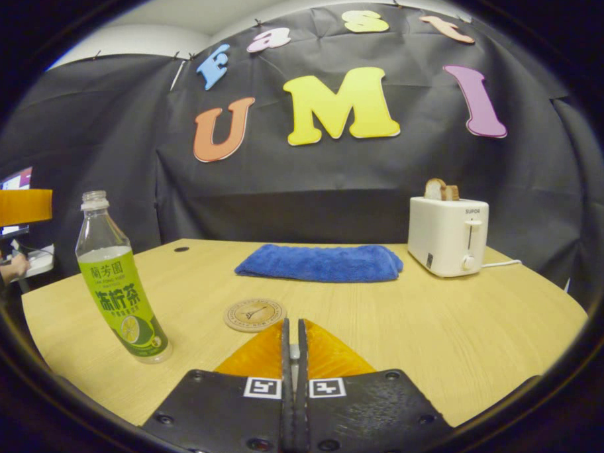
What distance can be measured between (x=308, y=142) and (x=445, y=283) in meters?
0.58

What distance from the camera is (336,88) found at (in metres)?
0.55

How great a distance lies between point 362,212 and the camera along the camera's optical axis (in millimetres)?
597

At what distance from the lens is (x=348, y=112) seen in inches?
21.78

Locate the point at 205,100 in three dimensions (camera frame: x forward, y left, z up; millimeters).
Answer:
(759, 453, 681)

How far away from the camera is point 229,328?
0.25 m

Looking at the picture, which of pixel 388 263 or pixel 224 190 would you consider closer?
pixel 388 263

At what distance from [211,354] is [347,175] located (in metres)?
0.58

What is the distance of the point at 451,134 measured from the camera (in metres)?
0.43

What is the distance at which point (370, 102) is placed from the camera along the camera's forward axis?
1.695 feet

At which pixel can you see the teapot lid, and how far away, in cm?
[294, 351], 9.9 cm

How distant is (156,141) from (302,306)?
1.14m

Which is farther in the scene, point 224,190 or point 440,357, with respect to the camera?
point 224,190

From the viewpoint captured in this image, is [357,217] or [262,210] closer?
[357,217]

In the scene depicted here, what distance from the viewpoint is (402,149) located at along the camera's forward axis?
20.13 inches

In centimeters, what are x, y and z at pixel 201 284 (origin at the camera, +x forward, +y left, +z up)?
(38.6, 20.6, -13.6)

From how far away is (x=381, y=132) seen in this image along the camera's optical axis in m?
0.53

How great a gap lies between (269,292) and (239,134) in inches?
25.92
